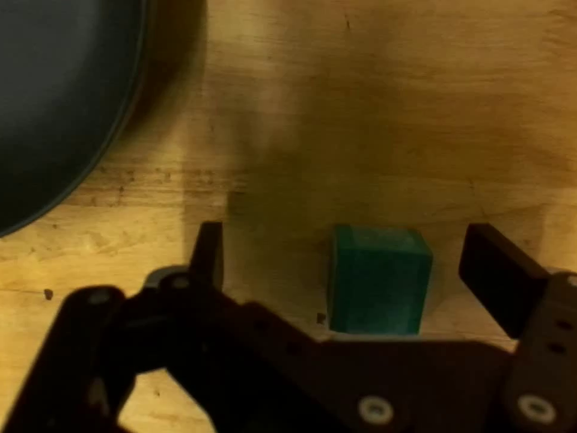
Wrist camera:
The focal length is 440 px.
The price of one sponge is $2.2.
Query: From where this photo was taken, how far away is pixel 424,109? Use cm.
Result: 17.6 cm.
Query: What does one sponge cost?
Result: $2.2
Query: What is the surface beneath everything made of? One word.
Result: Wood
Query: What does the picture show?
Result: A black robot gripper is over a wooden surface with a green cube between its fingers and part of a dark round dish at the upper left.
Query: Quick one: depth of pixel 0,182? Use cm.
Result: 15.8 cm.
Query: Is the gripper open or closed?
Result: It is open
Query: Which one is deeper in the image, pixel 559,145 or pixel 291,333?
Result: Pixel 559,145.
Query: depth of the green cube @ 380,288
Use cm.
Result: 16.8 cm.
